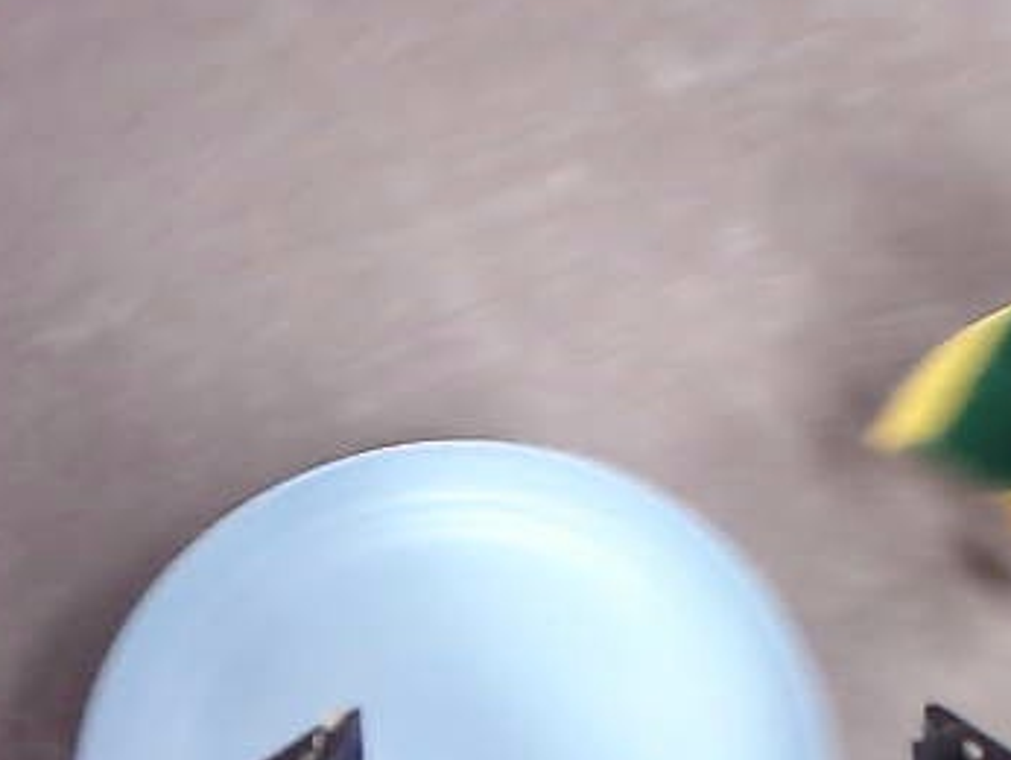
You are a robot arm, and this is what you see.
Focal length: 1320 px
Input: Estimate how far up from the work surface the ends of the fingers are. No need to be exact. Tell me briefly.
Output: The tips are 25 centimeters up.
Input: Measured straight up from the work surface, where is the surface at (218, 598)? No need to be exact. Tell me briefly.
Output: Its height is 2 centimeters.
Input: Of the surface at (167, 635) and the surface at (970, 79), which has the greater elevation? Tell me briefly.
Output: The surface at (167, 635) is higher.
